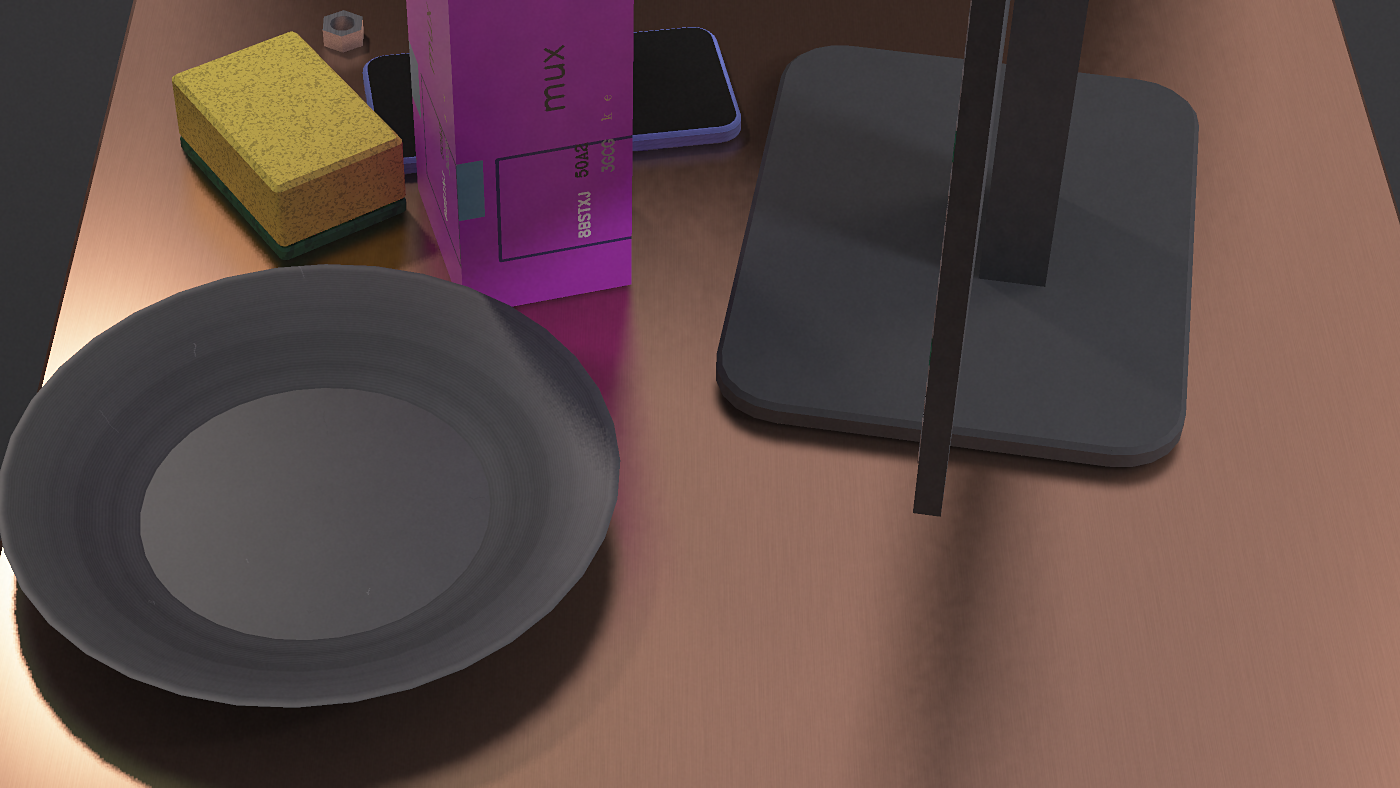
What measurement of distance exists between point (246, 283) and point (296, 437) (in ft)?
0.22

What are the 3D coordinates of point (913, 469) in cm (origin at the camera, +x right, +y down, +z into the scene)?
(7.5, 2.7, 94.4)

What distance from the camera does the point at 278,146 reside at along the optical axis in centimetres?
100.8

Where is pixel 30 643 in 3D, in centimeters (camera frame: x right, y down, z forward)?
(-21.9, 8.2, 87.6)

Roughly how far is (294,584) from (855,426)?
0.676 ft

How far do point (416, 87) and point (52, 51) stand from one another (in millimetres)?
1196

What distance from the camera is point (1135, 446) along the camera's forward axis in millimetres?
940

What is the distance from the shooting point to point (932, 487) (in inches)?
29.62

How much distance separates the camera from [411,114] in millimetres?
1069

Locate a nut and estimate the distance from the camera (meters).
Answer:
[343, 31], 1.107 meters

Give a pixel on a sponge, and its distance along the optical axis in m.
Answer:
[290, 144], 1.009 m

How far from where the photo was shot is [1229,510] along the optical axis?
3.060 ft

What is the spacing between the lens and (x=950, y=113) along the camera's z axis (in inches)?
42.31

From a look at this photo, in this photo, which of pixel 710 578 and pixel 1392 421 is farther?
pixel 1392 421

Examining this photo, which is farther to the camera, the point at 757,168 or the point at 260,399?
the point at 757,168

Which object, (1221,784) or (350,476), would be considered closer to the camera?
(1221,784)

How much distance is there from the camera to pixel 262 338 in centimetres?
96.5

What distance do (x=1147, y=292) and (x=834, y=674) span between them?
0.715 ft

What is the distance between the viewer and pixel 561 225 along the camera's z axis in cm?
97.9
